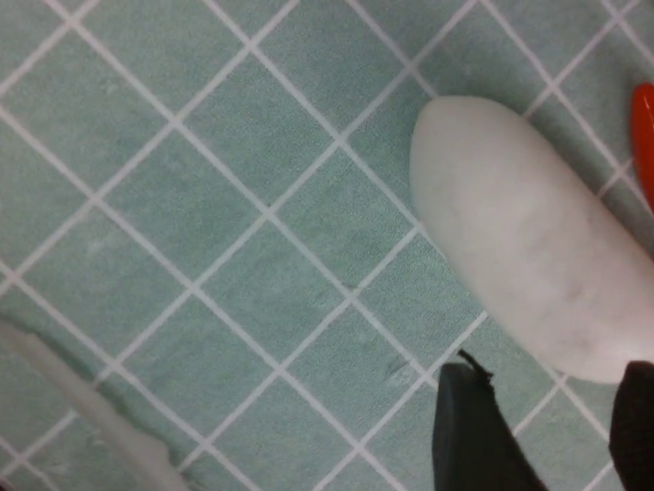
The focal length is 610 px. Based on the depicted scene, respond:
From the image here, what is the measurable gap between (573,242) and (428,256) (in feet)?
0.205

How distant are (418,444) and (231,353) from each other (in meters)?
0.100

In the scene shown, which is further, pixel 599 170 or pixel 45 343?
pixel 599 170

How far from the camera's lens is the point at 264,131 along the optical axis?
0.864 ft

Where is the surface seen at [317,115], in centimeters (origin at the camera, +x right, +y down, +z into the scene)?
(-0.4, -5.6, 26.8)

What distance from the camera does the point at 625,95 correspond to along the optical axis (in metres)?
0.301

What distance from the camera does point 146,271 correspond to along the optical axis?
0.256 m

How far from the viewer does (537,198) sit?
261mm

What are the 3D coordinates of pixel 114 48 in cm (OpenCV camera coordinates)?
(-8.5, -7.9, 24.6)

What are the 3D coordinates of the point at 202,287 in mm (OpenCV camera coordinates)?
(-53, 18, 262)

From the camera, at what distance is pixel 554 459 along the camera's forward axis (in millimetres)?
311

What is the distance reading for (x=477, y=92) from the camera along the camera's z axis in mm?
284

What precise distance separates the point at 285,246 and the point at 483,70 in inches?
4.76

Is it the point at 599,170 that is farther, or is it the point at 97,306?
the point at 599,170

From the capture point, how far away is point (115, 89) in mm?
248

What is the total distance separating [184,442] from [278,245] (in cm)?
9.5

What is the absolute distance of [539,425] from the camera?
0.308 metres

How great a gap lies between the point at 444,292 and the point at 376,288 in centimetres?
3.4

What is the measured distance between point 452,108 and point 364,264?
3.08 inches

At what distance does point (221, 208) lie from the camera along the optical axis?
0.262 m
